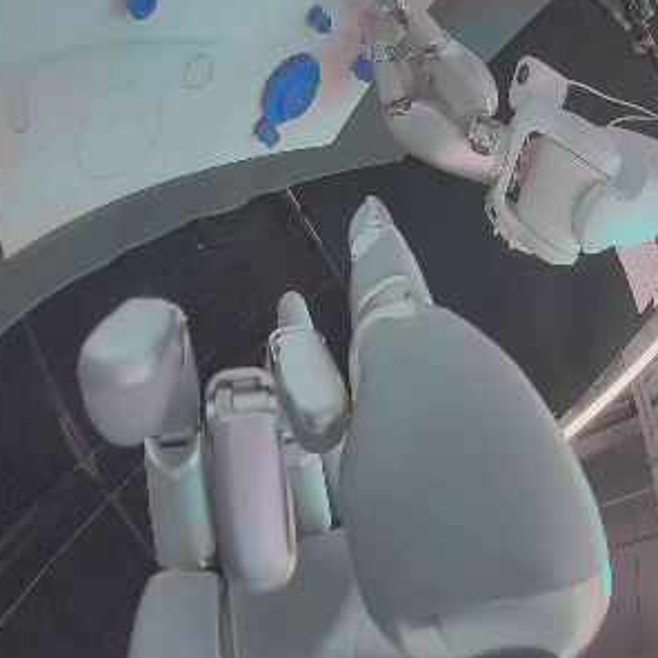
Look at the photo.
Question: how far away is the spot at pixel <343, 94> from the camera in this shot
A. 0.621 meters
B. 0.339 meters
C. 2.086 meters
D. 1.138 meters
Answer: B. 0.339 meters

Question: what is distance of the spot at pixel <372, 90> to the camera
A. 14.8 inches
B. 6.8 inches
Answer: A. 14.8 inches

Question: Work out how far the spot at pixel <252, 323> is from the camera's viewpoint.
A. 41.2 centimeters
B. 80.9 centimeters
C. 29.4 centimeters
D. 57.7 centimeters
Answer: B. 80.9 centimeters

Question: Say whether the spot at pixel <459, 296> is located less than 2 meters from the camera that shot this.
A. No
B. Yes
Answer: B. Yes

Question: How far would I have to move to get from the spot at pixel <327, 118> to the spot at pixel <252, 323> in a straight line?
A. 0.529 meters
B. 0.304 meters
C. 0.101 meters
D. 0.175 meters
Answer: A. 0.529 meters

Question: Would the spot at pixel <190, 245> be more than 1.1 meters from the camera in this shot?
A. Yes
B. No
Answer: B. No

